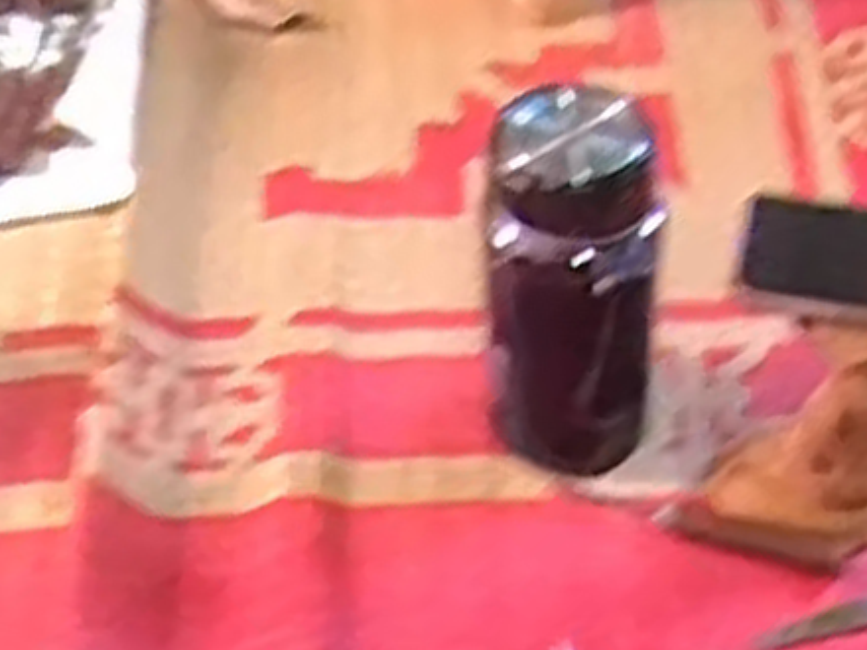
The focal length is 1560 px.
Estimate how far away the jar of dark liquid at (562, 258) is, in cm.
84.2
